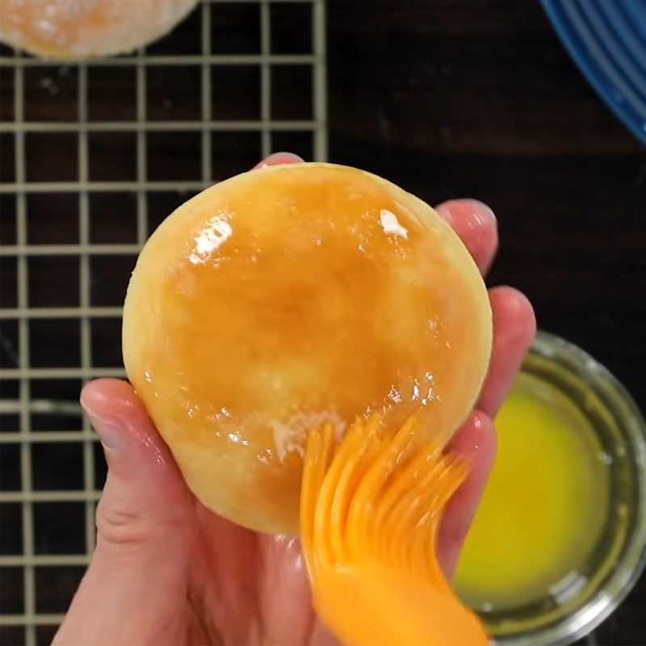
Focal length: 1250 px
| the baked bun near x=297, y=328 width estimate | 88 mm |
